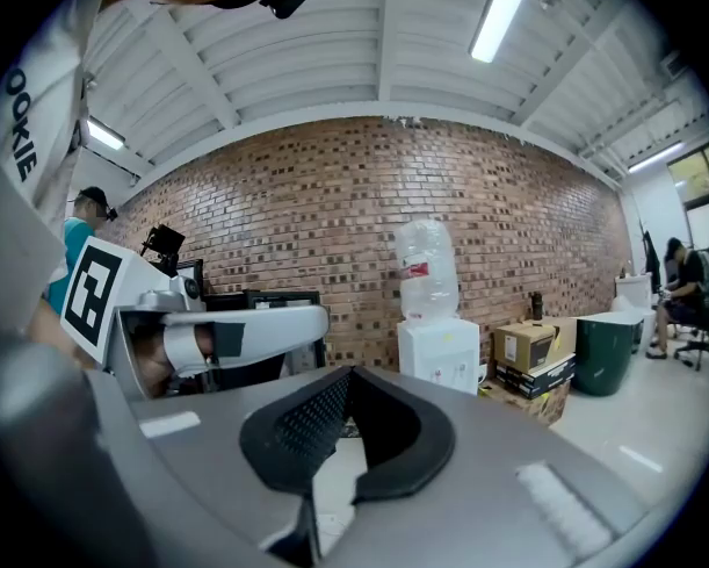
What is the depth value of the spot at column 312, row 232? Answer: Close to 1.08 metres.
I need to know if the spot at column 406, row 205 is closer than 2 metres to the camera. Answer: Yes.
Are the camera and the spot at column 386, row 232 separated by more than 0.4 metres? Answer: Yes.
